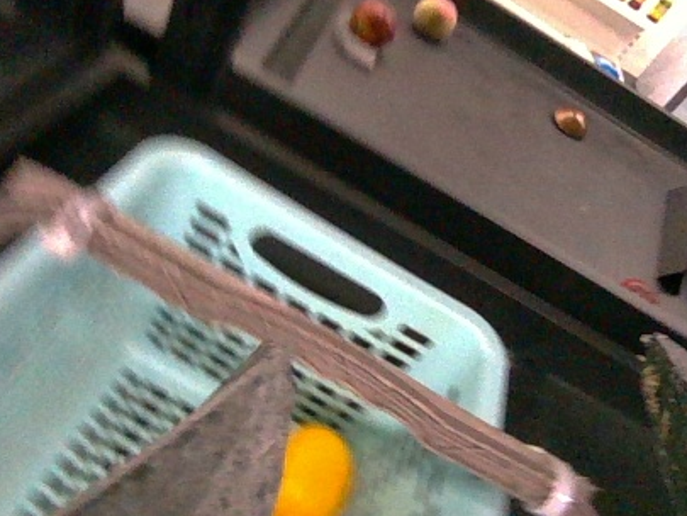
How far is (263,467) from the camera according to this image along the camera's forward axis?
0.086 metres

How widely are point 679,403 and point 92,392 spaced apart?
0.485 m

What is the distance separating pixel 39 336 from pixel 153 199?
108 millimetres

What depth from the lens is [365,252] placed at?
0.468 m

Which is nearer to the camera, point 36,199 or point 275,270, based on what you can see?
point 36,199

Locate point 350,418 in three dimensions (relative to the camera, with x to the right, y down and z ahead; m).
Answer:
(0.006, 0.129, 0.558)

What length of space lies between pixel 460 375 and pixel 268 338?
0.268 meters

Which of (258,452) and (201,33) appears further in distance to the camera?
(201,33)

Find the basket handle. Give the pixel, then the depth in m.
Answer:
(279, 326), 0.248 m

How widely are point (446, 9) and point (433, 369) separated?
0.944 m

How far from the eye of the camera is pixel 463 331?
0.477 metres

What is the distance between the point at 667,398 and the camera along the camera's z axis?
0.087 m

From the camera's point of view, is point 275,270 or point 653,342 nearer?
point 653,342

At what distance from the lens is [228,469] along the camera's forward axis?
0.074 metres

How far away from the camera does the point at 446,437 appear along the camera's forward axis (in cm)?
26.0

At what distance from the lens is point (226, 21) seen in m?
0.655

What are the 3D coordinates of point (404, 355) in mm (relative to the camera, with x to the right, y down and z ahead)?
(46, 72, 506)

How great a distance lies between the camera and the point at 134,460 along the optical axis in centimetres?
7.3
